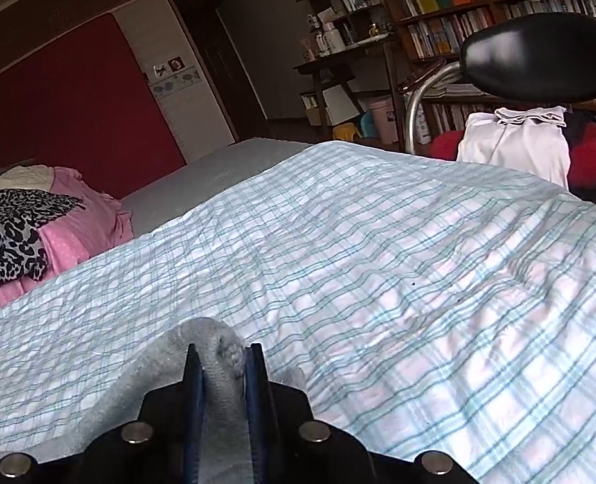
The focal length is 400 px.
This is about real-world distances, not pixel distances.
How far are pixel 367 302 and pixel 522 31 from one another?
2.889 ft

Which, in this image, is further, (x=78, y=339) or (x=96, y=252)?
(x=96, y=252)

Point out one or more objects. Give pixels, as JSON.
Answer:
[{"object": "black chair", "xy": [541, 62]}]

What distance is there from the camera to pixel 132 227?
1806mm

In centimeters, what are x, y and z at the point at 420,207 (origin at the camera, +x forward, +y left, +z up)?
(49.8, -16.0, 4.4)

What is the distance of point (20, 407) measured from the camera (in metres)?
0.398

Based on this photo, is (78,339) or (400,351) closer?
(400,351)

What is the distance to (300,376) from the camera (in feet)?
0.998

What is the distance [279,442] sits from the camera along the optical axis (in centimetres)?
7.7

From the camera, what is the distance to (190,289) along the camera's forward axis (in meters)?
0.551

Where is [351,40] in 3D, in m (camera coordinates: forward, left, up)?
(2.859, -0.484, 1.592)

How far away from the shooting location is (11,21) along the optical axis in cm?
278.0

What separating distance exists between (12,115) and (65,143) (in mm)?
646

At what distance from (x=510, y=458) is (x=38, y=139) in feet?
12.949

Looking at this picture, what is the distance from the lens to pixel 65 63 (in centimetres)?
295.3

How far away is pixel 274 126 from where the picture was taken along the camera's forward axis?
210.10 inches

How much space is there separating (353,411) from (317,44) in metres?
3.341

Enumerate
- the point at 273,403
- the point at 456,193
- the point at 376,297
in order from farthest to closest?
the point at 456,193 → the point at 376,297 → the point at 273,403
